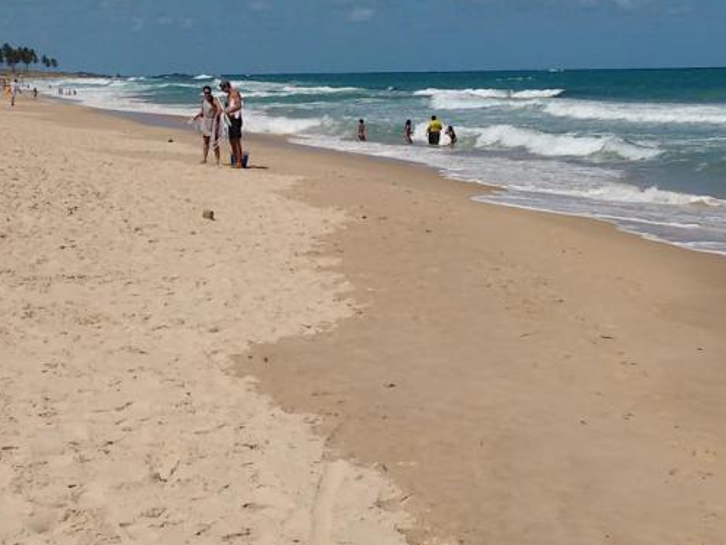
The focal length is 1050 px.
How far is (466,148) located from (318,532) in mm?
28498

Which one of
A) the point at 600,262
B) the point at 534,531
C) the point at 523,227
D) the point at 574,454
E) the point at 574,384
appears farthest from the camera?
the point at 523,227

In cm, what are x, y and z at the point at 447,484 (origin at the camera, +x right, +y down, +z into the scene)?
(44, 109, 567)

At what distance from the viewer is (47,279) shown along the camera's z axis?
9.12m

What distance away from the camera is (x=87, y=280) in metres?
9.25

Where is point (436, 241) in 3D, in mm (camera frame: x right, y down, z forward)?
(933, -417, 13425)

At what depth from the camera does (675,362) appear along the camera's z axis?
28.0ft

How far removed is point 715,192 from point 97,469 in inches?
708

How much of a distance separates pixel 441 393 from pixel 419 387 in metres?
0.17

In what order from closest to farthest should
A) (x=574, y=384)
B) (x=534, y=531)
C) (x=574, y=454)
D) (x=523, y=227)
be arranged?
(x=534, y=531) < (x=574, y=454) < (x=574, y=384) < (x=523, y=227)

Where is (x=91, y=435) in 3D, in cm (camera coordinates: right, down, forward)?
(-148, 87, 581)

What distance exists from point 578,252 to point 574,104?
46910mm

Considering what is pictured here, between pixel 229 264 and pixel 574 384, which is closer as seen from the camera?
pixel 574 384

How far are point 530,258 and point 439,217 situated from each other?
10.8 ft

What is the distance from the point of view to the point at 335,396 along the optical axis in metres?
6.95

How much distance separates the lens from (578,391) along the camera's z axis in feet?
24.4

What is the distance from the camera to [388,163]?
26662mm

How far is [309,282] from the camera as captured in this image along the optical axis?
406 inches

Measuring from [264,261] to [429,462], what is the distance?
17.9 feet

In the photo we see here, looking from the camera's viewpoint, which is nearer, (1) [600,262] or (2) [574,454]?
(2) [574,454]

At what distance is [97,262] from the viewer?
393 inches

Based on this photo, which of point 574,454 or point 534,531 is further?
point 574,454

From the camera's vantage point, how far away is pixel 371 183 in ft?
66.7
